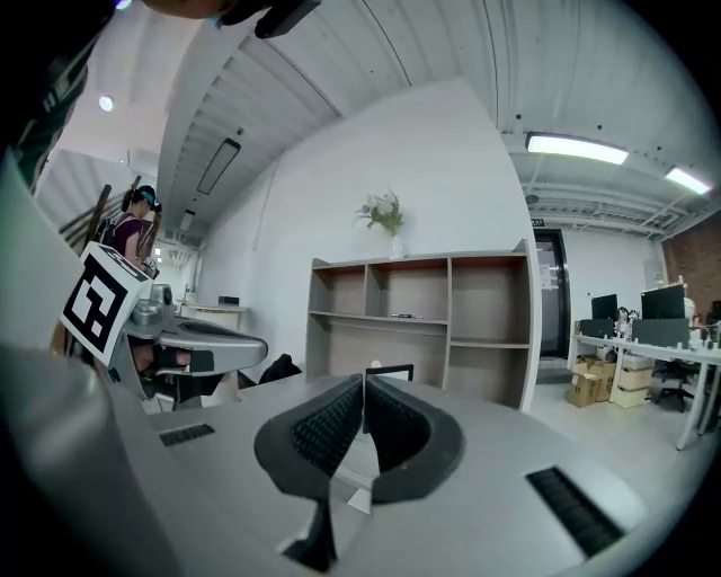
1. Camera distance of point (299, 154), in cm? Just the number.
145.2
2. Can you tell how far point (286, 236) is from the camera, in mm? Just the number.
1257
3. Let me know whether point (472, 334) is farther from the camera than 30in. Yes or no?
No.
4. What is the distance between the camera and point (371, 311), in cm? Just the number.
71.0
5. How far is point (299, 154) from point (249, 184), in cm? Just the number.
126.8
